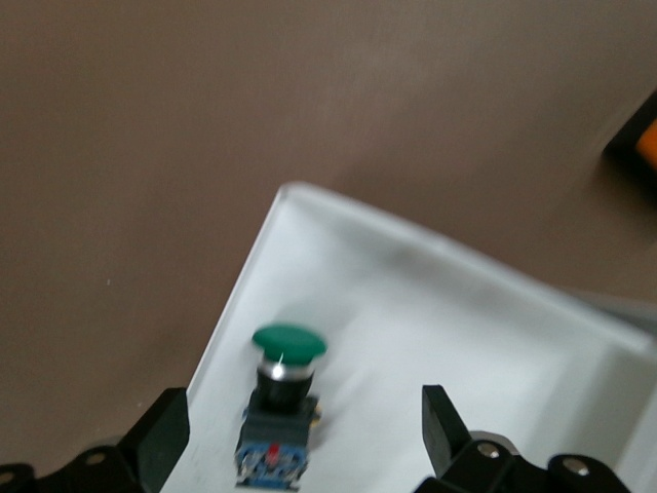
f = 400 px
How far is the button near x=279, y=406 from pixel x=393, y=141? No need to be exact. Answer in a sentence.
Going straight from the button near x=279, y=406 to pixel x=393, y=141 covers 21 cm.

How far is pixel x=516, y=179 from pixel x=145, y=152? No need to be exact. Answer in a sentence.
As the crow flies, pixel x=516, y=179 to pixel x=145, y=152 is 29 cm.

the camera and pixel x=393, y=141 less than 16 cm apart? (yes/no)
no

